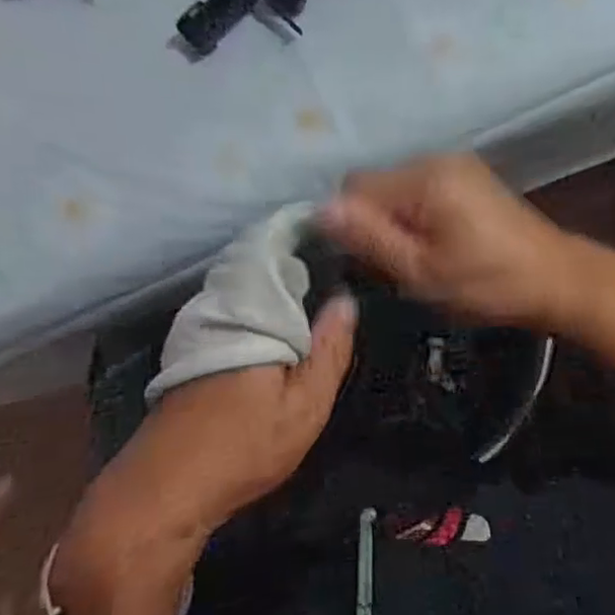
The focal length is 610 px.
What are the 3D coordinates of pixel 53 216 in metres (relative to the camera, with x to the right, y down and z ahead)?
(-0.128, -0.050, 0.349)

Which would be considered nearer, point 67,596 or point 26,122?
point 67,596

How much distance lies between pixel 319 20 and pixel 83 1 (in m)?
0.14

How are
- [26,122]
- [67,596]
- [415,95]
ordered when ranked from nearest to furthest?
[67,596], [415,95], [26,122]

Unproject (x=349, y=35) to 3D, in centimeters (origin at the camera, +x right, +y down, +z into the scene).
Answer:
(2.6, -15.6, 34.1)

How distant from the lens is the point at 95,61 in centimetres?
36.8

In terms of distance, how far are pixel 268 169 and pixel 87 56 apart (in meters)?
0.13

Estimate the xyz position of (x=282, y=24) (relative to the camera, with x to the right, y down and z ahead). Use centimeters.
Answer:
(-1.2, -16.3, 34.8)

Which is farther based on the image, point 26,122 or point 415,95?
point 26,122

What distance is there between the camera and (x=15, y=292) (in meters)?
0.35

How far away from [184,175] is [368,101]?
10.8cm

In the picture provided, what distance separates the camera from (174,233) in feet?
1.12

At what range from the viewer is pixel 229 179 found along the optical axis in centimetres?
34.1

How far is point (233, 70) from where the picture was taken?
353 millimetres

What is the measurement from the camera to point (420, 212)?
0.25m

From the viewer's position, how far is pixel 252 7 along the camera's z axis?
350 millimetres

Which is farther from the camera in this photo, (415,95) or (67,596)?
(415,95)

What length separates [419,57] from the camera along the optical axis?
13.06 inches

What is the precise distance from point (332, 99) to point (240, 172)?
6.5 centimetres

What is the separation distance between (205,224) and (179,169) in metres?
0.04

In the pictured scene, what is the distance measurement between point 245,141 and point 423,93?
10.1cm

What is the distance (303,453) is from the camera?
0.859 feet

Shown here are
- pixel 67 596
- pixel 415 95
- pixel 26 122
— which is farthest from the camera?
pixel 26 122
